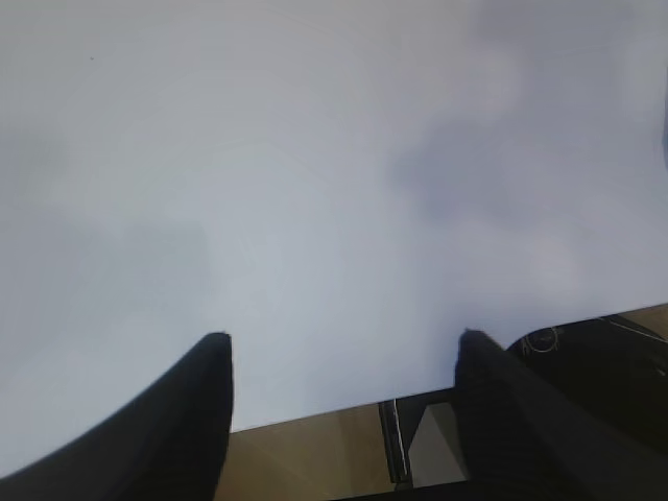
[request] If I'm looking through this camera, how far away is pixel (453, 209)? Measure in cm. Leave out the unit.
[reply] 34.0
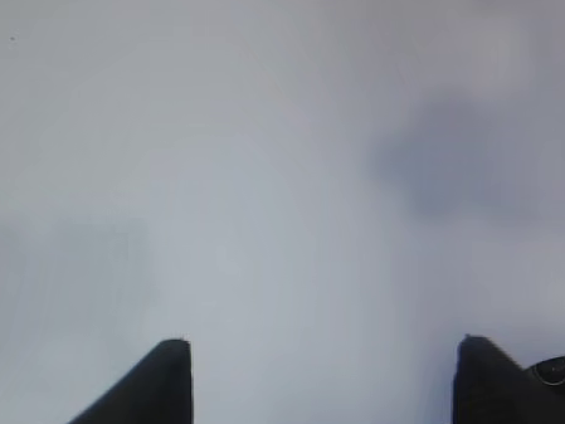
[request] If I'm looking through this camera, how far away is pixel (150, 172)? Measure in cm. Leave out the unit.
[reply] 35.7
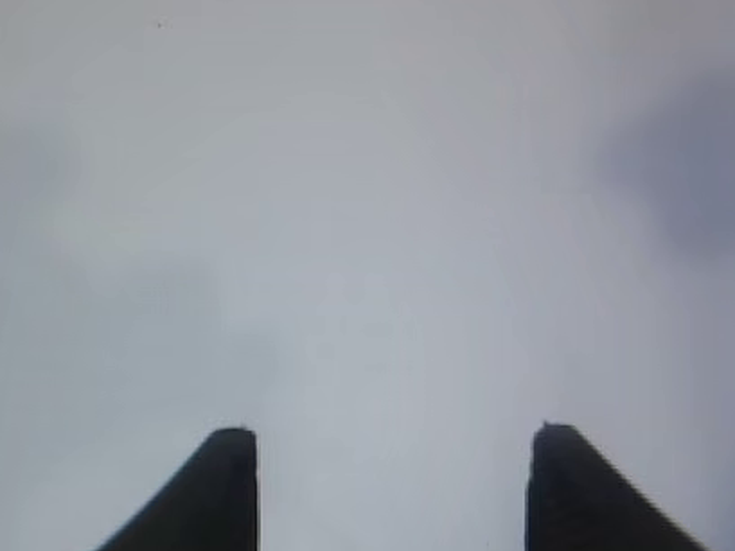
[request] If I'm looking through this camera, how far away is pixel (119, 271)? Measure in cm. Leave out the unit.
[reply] 37.9
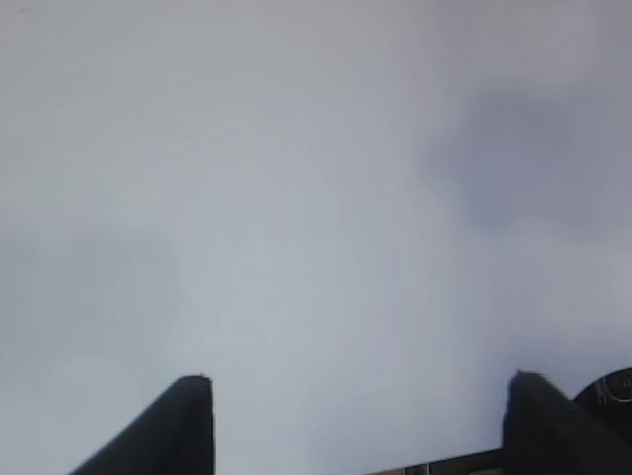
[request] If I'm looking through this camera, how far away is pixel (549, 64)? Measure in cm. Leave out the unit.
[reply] 34.2
